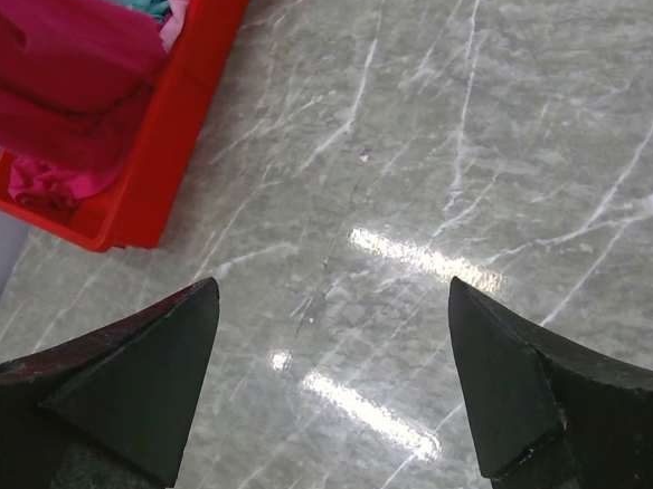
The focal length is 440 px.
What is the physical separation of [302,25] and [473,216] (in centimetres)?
30.3

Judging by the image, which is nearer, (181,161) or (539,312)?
(539,312)

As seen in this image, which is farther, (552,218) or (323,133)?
(323,133)

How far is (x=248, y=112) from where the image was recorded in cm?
50.0

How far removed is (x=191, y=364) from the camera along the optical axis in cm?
12.8

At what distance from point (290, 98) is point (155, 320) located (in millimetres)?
407

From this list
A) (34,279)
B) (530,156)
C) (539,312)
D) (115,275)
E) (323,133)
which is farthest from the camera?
(34,279)

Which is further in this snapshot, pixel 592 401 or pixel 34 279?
pixel 34 279

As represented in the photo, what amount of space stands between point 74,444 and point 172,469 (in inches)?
1.84

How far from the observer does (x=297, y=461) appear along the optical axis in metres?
0.378

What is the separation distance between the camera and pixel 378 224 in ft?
1.277

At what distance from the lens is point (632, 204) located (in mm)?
296

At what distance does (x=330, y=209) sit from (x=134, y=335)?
0.328m

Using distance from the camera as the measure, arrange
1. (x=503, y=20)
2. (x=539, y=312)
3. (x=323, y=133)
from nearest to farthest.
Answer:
1. (x=539, y=312)
2. (x=503, y=20)
3. (x=323, y=133)

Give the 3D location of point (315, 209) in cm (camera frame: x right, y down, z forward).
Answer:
(-1.0, -3.4, 42.6)

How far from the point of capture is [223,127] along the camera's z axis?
1.690 ft

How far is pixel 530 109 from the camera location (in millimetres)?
345

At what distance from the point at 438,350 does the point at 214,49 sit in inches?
16.30

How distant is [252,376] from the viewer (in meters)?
0.420

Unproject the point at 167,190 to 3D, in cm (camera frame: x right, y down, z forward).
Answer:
(-18.2, -6.2, 50.8)

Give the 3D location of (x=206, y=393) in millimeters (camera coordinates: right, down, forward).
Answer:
(-119, 148, 442)

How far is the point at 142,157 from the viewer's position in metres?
0.460

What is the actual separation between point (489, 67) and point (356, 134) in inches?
5.22
